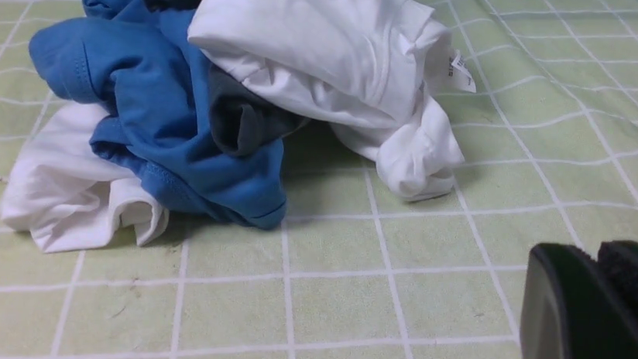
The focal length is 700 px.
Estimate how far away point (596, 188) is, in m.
0.387
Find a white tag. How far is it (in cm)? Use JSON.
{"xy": [459, 75], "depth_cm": 43.2}
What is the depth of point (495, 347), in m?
0.300
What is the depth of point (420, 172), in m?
0.362
